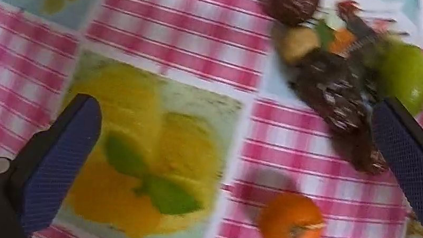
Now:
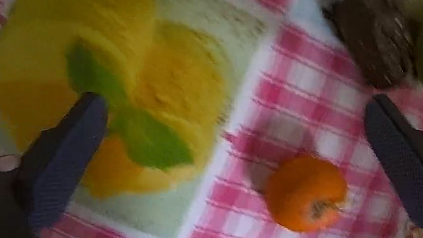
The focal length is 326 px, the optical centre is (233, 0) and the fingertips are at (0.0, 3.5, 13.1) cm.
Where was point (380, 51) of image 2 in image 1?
[333, 107]
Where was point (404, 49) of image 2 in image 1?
[355, 99]
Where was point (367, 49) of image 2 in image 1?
[323, 107]
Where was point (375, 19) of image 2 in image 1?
[318, 83]
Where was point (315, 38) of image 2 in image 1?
[284, 106]
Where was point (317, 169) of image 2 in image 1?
[294, 202]
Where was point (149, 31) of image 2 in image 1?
[157, 120]
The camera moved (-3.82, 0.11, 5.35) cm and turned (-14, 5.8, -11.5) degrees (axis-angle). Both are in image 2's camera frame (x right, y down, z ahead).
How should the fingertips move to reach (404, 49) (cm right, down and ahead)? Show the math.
Same point in image 1: (355, 99)
Lens distortion: too large to triangulate
Depth by eye: about 14.6 cm
Right of the camera: about 8.6 cm
Down from the camera: about 2.4 cm
From the fingertips = (right, down, depth) - fingertips = (8.6, 2.4, 14.6) - (0.0, 3.5, 13.1) = (8.6, -1.1, 1.5) cm
Between the fingers? no
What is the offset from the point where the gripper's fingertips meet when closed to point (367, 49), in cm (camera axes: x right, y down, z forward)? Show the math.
Same point in image 1: (323, 107)
Lens distortion: large, but it mostly cancels out here
Corrected for the turn = (323, 107) rotated by (14, -5.8, 11.5) degrees = (271, 34)
Disparity in x = 271 - 367 = -96 px
Pixels from centre = 271 - 233 = 38 px
Depth = (focal length * move right - pixels from centre * move ahead) / disparity = (326 * (-3.82) - 38 * 5.35) / (-96) = (-1245.32 - 203.3) / (-96) = -1448.62 / (-96) = 15.1 cm
Right of the camera: about 6.6 cm
Down from the camera: about 2.4 cm
From the fingertips = (right, down, depth) - fingertips = (6.6, 2.4, 15.1) - (0.0, 3.5, 13.1) = (6.6, -1.1, 2.0) cm
Between the fingers? no
